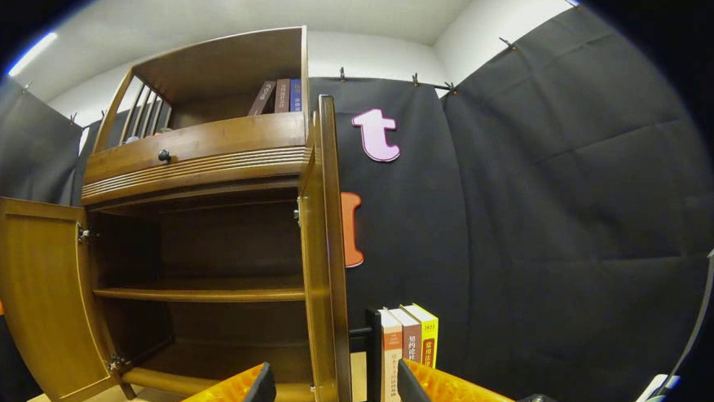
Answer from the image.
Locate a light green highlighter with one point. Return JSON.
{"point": null}
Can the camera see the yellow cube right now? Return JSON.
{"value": false}
